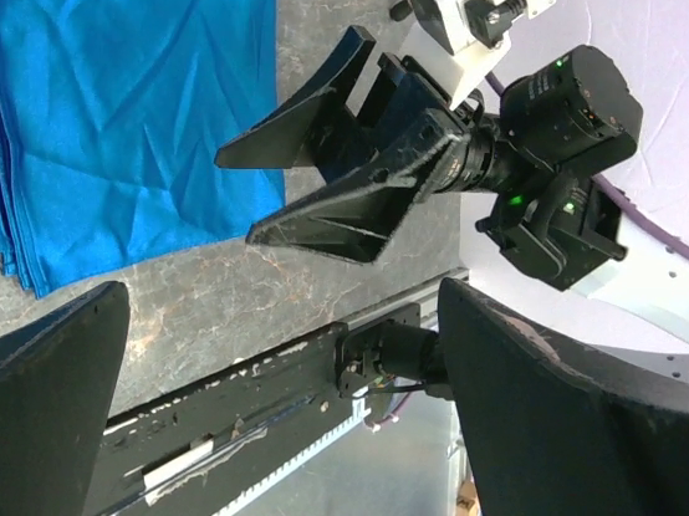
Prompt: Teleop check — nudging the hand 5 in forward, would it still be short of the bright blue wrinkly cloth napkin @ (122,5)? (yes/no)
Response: yes

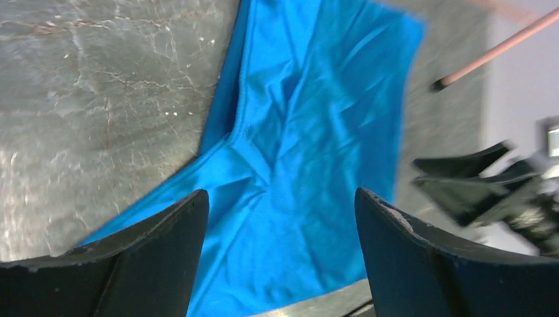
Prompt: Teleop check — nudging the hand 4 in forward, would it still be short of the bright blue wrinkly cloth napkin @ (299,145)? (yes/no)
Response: yes

